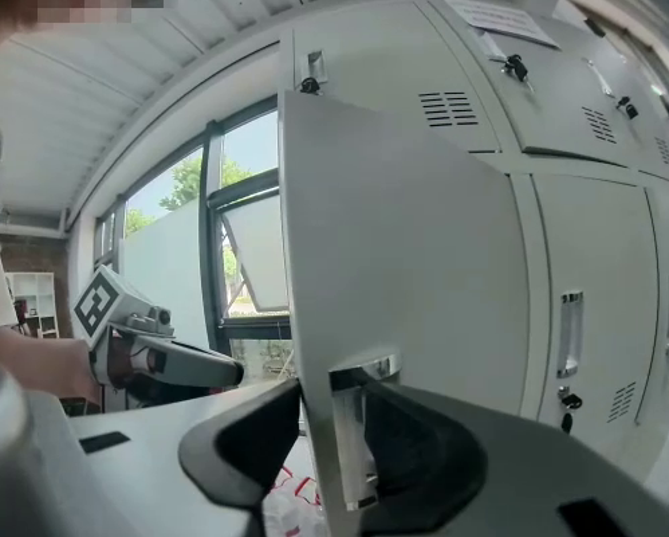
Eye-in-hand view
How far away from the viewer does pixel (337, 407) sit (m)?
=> 0.083 m.
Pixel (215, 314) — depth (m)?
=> 1.148 m.
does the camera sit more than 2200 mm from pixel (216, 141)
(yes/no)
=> No.
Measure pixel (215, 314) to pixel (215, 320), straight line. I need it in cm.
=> 3.4 cm.
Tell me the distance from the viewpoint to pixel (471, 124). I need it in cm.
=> 20.0 cm.
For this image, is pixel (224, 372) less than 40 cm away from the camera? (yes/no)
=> Yes.
